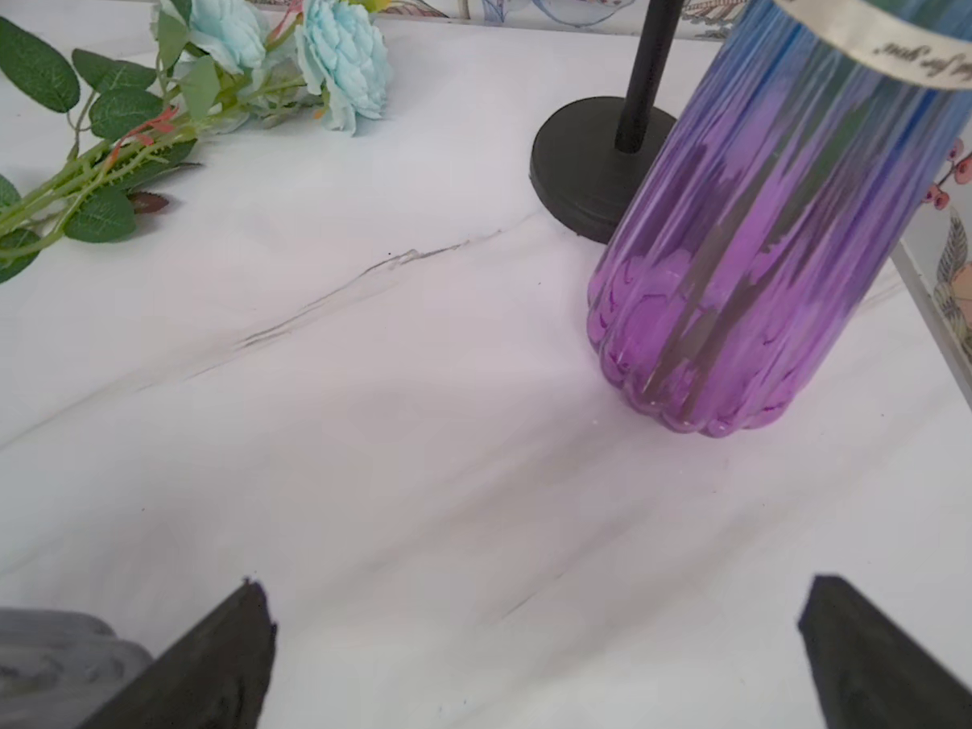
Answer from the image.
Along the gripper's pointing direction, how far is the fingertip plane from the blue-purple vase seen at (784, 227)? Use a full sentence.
The forward distance from the fingertips along the tool axis to the blue-purple vase seen at (784, 227) is 0.105 metres.
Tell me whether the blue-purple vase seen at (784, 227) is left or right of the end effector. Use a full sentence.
To center on the blue-purple vase seen at (784, 227), the arm must translate right.
